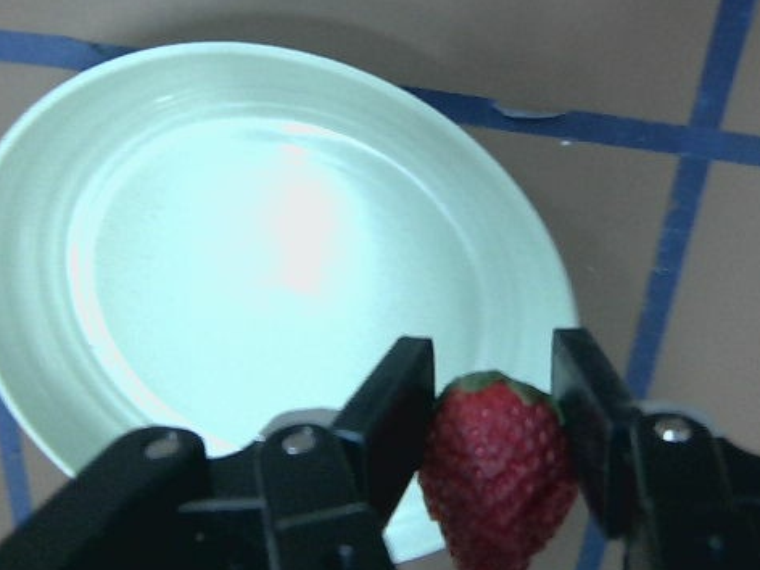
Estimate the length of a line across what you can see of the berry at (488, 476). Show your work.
True span ≈ 2.8 cm
Edge pixels: (423, 491), (569, 458)
Apparent span = √((569 − 423)² + (491 − 458)²) = 150 px
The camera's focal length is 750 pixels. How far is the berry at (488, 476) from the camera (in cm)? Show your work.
Depth = focal length × true span ÷ apparent span = 750 × 2.8 ÷ 150 = 14.0 cm
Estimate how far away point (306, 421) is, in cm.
11.7
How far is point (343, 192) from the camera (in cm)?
23.8
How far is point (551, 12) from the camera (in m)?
0.217
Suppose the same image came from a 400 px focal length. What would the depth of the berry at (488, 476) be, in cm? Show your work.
Depth = focal length × true span ÷ apparent span = 400 × 2.8 ÷ 150 = 7.5 cm
